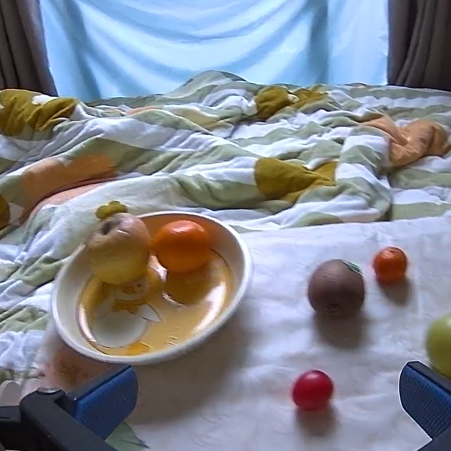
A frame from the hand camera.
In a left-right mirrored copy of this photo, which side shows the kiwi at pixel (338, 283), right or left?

left

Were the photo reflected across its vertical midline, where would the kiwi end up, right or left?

left

